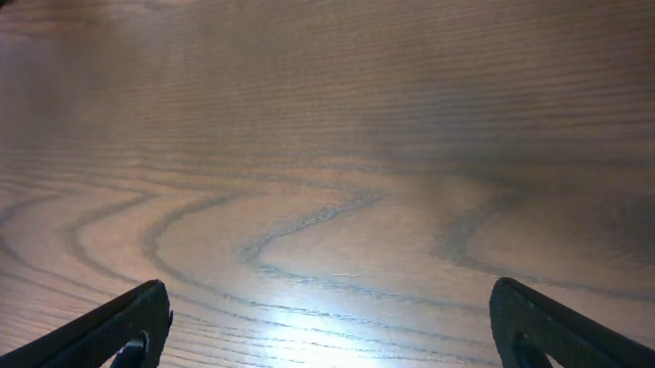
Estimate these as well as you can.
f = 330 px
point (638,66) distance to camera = 18.3 cm
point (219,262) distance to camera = 25.2 cm
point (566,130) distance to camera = 19.0 cm
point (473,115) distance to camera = 20.8 cm
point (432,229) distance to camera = 20.6 cm
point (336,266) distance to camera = 22.2 cm
